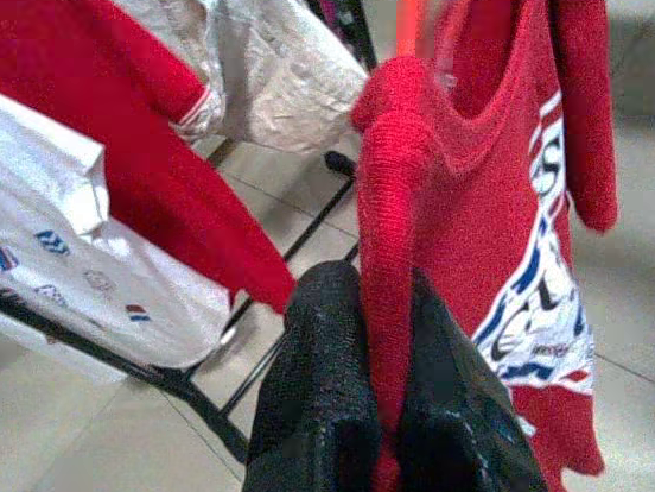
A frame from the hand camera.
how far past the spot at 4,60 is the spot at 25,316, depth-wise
6.8 inches
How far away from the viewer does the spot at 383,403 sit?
2.5 inches
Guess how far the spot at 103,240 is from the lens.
23.7 inches
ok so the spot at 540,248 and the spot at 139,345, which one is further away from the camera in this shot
the spot at 139,345
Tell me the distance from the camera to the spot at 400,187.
2.5 inches
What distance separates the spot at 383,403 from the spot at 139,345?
32.2 inches
